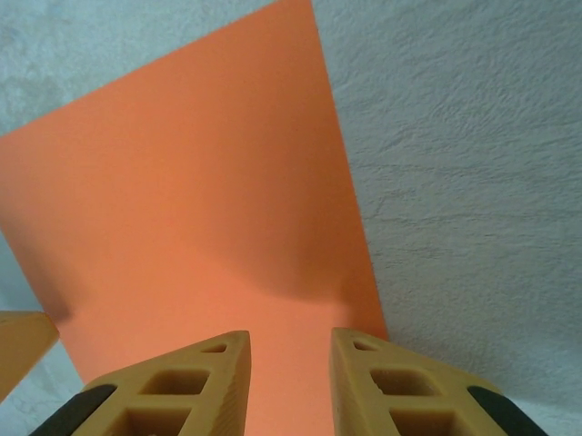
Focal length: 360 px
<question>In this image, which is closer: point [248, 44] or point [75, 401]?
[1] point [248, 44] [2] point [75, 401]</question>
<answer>2</answer>
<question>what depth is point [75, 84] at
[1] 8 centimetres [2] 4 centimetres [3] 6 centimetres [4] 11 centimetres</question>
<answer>4</answer>
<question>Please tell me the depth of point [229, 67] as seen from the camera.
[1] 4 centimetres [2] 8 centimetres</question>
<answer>2</answer>
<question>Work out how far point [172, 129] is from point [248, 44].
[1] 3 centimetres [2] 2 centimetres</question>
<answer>1</answer>
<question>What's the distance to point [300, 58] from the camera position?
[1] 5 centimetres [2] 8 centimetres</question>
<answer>2</answer>
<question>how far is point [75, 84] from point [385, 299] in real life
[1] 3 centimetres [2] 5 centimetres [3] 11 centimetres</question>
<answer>3</answer>
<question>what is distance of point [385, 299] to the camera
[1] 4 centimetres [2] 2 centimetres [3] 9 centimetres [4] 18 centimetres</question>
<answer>3</answer>
